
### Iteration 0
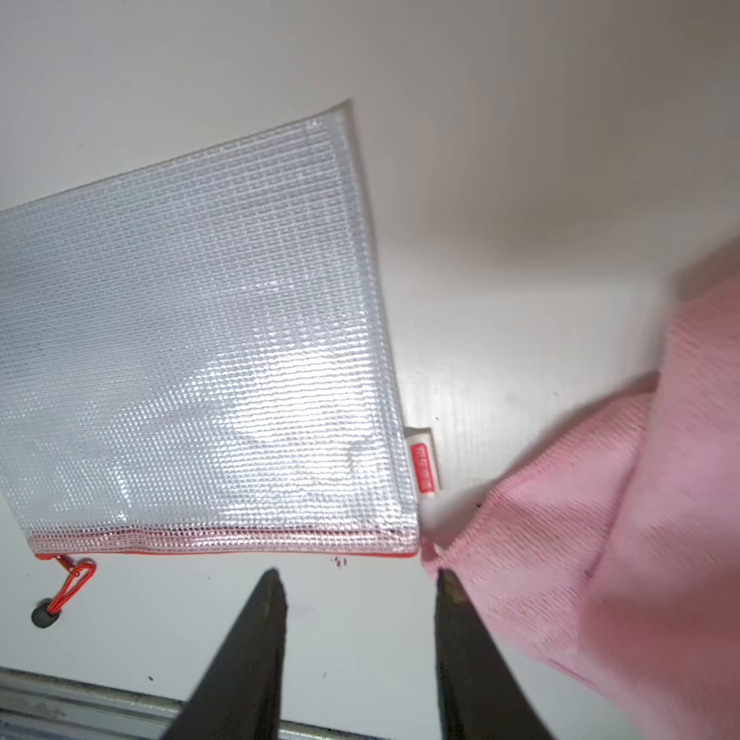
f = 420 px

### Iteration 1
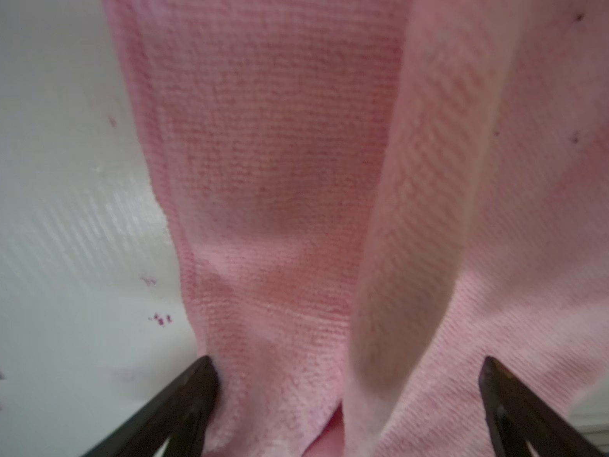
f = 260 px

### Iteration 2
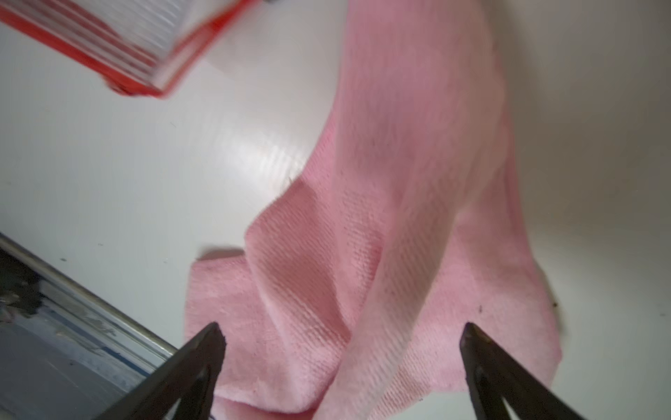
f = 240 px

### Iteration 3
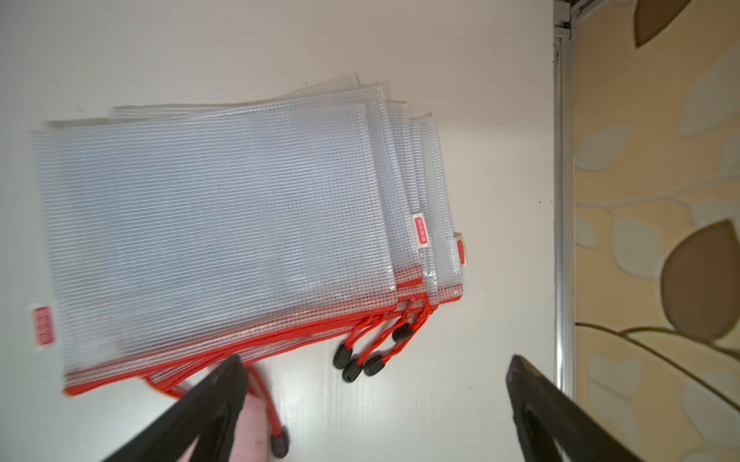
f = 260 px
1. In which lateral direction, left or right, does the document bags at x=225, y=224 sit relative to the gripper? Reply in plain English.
From what I can see, left.
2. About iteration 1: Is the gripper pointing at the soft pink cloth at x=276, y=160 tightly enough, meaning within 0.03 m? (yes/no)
No
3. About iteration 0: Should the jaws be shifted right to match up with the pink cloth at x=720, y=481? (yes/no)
Yes
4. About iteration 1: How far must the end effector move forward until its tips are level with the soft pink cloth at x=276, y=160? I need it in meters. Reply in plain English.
I'd say 0.011 m.
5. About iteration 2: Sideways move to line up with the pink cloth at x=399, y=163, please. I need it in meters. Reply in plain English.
For the pink cloth at x=399, y=163: 0.027 m to the right.
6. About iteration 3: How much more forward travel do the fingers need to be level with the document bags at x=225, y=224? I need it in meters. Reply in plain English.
Around 0.130 m forward.
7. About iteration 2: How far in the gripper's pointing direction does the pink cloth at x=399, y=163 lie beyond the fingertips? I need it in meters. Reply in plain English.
Roughly 0.039 m.
